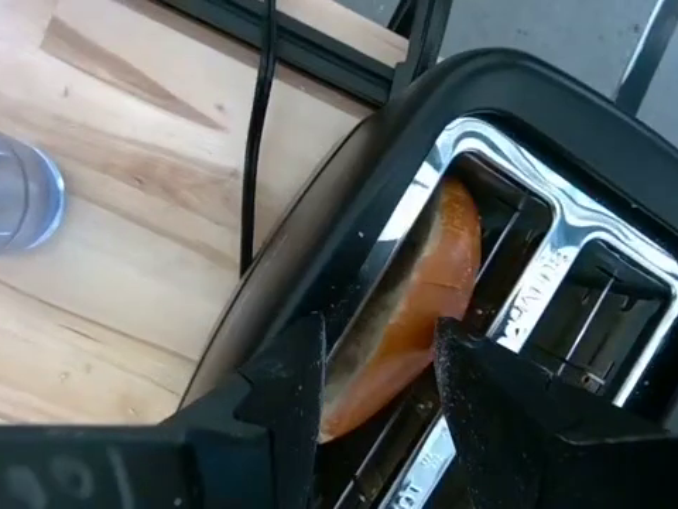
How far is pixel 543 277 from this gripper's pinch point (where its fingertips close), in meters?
0.04

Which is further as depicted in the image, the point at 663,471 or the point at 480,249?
the point at 480,249

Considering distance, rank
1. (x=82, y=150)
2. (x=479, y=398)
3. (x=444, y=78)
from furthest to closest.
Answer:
1. (x=82, y=150)
2. (x=444, y=78)
3. (x=479, y=398)

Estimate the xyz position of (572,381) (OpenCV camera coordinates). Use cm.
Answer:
(6.0, 3.2, 11.6)

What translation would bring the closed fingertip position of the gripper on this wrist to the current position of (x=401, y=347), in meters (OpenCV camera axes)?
(0.005, 0.003, 0.004)

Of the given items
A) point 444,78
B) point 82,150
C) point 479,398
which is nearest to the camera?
point 479,398

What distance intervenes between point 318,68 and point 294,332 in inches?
7.62

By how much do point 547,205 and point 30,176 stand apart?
0.25 metres

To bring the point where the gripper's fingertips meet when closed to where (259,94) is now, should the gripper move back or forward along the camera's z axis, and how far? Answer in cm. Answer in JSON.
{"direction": "forward", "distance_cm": 14.0}

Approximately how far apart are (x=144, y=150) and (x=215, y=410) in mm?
218

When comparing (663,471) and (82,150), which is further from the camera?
(82,150)

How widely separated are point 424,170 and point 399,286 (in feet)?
0.09

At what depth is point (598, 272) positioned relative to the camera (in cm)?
11.7

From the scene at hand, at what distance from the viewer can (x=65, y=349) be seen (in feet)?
0.82

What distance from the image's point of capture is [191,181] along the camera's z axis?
0.822 ft

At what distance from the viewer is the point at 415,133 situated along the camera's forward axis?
0.336 ft

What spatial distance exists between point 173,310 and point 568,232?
8.26 inches

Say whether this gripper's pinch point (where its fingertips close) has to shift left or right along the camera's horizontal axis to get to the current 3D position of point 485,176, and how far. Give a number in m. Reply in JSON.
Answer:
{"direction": "right", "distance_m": 0.025}

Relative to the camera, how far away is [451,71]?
0.337 feet

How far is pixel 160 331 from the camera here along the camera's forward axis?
25.5 cm

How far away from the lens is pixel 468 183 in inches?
4.62

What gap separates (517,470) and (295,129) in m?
0.22

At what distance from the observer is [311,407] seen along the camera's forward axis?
90 mm

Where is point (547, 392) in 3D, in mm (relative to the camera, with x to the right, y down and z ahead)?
(31, 21, 68)

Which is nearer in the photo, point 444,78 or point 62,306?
point 444,78

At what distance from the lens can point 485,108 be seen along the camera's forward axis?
10.3 centimetres

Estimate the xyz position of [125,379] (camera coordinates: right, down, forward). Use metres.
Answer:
(-0.120, 0.070, 0.255)
